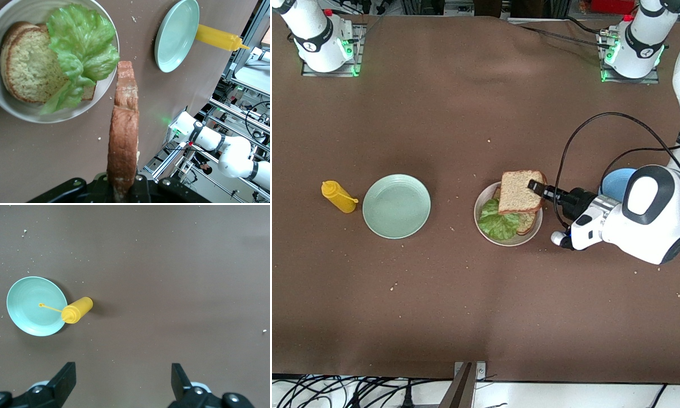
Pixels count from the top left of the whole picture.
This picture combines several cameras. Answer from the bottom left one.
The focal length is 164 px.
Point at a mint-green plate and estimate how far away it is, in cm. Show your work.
Pixel: (25, 306)
Edges: (31, 334), (40, 277)
Size in the image = √((40 - 31)² + (334 - 277)²) = 58 px
Actual size ≈ 19.5 cm
Depth = focal length · actual size / size in the image = 164 · 19.5 / 58 = 55.1 cm
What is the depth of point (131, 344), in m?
0.579
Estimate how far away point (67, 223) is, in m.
0.493
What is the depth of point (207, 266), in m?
0.519
